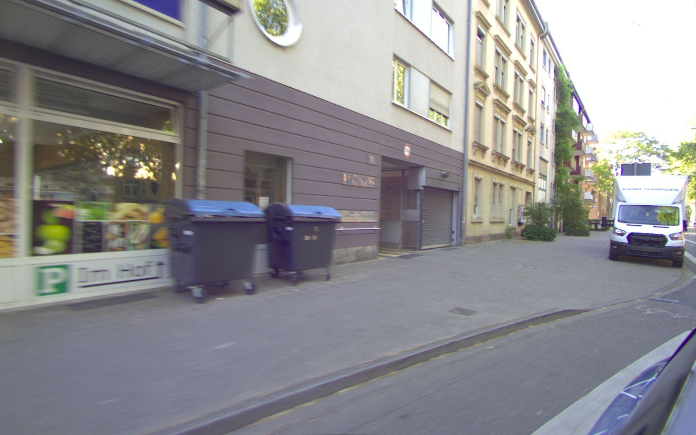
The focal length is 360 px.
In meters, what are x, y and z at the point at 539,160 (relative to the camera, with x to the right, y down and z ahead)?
(14.35, -3.75, 26.35)

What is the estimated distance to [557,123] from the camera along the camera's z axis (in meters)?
31.9

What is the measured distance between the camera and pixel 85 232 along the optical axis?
199 inches

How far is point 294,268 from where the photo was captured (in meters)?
6.54

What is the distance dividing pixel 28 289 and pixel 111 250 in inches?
39.6

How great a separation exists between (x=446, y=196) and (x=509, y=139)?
26.1 feet

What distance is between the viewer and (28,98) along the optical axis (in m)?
5.23

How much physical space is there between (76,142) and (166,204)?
6662 mm

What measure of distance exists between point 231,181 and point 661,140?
273 feet

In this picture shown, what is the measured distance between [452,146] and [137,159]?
1157cm

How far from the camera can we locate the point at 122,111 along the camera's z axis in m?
6.85

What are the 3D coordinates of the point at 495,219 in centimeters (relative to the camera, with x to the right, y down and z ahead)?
(786, 30, 1859)

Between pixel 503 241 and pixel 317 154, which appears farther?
pixel 503 241

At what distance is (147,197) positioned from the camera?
6214mm

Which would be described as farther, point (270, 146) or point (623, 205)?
point (623, 205)

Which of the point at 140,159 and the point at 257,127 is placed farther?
the point at 257,127

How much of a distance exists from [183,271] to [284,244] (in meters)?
1.85

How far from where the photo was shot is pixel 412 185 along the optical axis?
12994 millimetres

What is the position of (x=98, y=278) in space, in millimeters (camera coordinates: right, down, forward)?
(-3515, 908, 5165)

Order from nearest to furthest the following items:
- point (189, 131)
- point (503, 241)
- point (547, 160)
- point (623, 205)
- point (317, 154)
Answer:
point (189, 131) → point (317, 154) → point (623, 205) → point (503, 241) → point (547, 160)

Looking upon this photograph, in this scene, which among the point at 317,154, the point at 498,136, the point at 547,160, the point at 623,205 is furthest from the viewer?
the point at 547,160

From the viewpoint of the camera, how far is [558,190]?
32313mm

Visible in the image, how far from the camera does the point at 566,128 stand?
31763 millimetres
